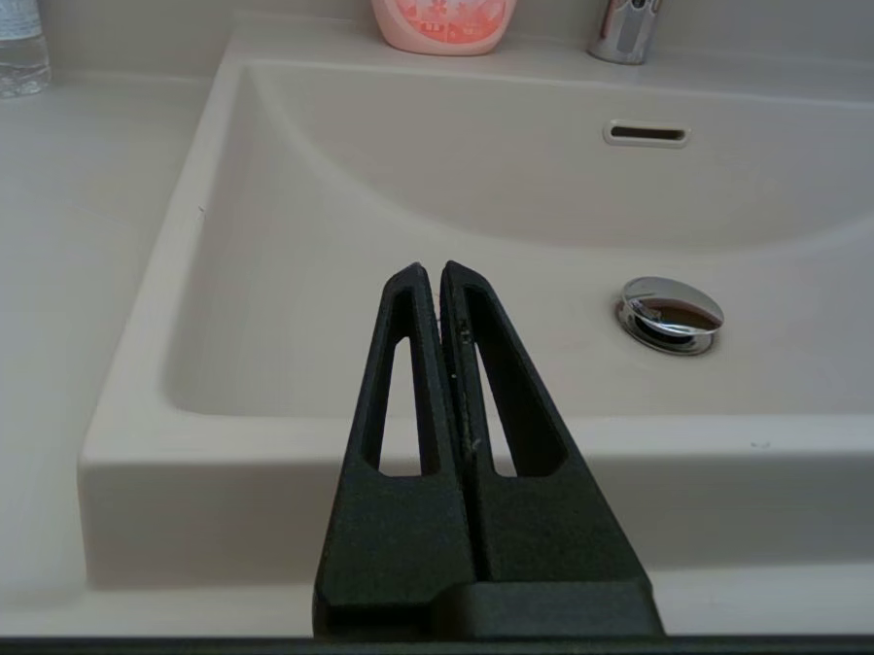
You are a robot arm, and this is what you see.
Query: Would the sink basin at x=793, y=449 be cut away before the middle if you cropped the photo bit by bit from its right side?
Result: yes
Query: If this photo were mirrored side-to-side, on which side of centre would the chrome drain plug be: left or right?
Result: left
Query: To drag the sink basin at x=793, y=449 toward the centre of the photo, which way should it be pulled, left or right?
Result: left
